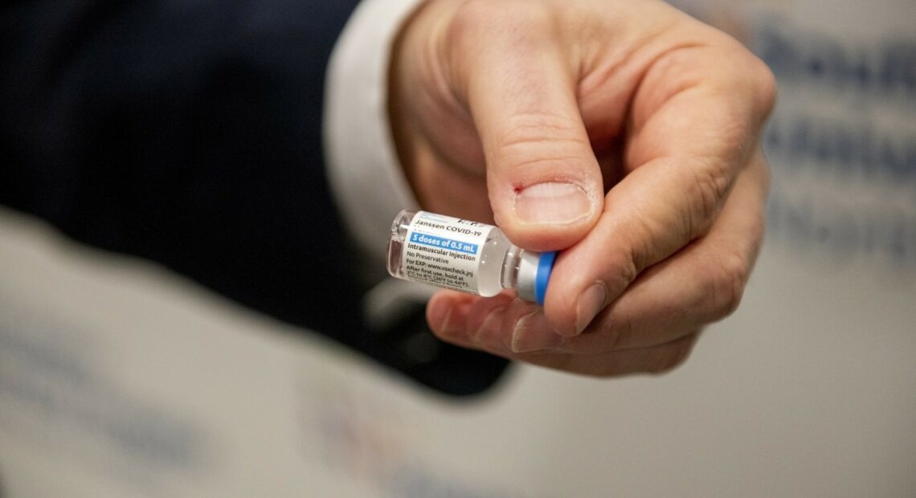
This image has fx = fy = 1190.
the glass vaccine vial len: 36 millimeters
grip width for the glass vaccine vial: 15 millimeters
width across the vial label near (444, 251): 17 millimeters
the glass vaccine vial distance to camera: 258 millimeters
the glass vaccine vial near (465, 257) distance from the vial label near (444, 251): 5 millimeters
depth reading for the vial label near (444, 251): 260 millimeters
